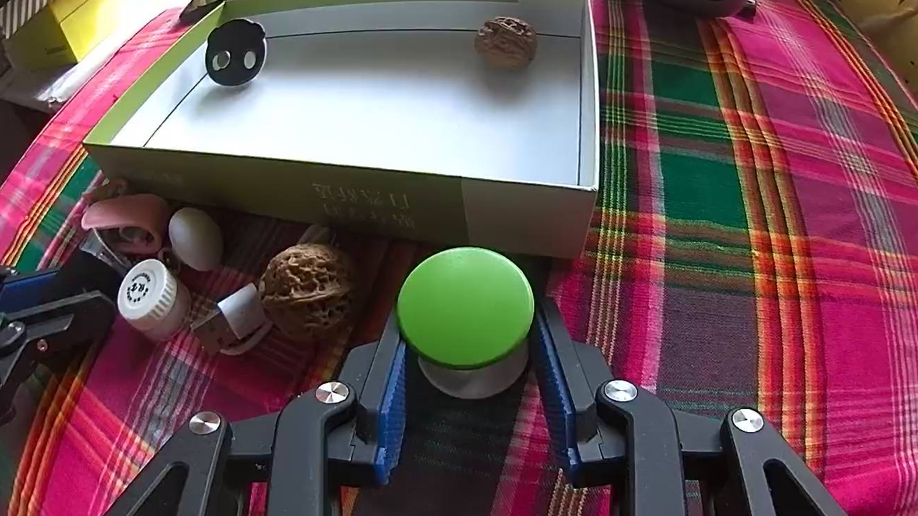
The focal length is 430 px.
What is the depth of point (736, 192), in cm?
15.4
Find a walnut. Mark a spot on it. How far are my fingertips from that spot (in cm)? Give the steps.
Where the fingertips would meet: pixel (473, 320), depth ≈ 12.9 cm
Walnut: pixel (505, 42), depth ≈ 19.4 cm
Ahead = object depth − fingertip depth = 19.4 − 12.9 = 6.5 cm
Right of the fingertips ≈ 1.6 cm
Down from the fingertips ≈ -11.2 cm
Total distance = √(ahead² + right² + down²) = √(6.5² + 1.6² + (-11.2)²) = 13.0 cm
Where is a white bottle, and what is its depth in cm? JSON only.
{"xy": [152, 296], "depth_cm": 12.0}
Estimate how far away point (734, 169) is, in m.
0.16
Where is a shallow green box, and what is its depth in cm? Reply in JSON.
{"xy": [334, 197], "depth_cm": 13.7}
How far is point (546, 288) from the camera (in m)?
0.14
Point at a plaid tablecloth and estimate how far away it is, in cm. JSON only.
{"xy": [789, 221], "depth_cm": 14.2}
